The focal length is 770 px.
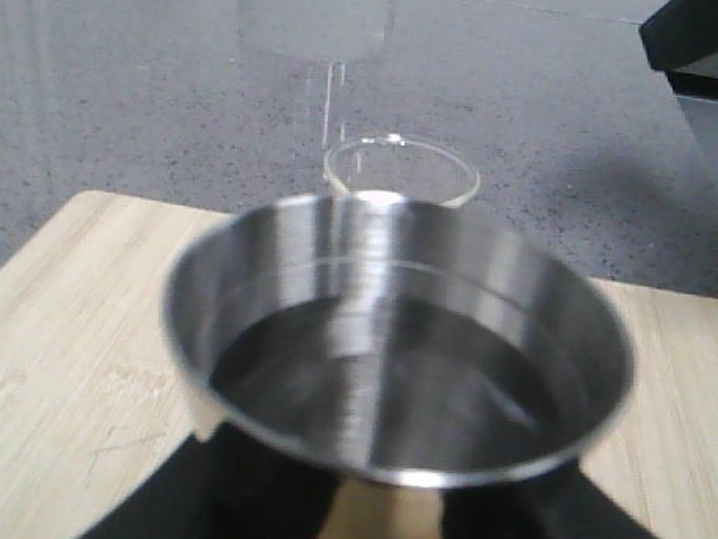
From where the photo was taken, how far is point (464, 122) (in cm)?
46.7

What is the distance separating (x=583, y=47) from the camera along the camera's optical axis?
24.38 inches

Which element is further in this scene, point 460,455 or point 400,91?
point 400,91

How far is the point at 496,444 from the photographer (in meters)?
0.10

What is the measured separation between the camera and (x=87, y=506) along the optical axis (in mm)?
201

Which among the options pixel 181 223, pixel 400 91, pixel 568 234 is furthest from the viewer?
pixel 400 91

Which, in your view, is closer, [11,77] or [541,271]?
[541,271]

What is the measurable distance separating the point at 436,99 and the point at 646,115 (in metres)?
0.14

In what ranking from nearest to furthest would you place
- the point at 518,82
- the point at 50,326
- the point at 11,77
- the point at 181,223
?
the point at 50,326, the point at 181,223, the point at 11,77, the point at 518,82

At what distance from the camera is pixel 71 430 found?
22.0 centimetres

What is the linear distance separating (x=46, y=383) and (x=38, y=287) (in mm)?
47

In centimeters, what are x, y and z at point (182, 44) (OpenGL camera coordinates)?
(-12.1, 15.4, -52.3)

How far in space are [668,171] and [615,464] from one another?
26.1cm

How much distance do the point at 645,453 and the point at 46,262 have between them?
21.0cm

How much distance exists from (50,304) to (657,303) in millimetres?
223

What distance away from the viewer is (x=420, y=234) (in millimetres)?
102

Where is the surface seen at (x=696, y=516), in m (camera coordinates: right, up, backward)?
(0.095, -0.069, -0.223)

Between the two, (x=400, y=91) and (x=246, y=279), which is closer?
(x=246, y=279)

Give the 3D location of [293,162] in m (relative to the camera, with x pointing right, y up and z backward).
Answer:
(-0.034, 0.056, -0.400)

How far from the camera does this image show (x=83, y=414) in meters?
0.23

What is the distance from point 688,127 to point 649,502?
34.8 centimetres

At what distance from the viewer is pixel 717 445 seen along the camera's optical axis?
24.7cm

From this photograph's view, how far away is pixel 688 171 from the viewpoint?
448 mm
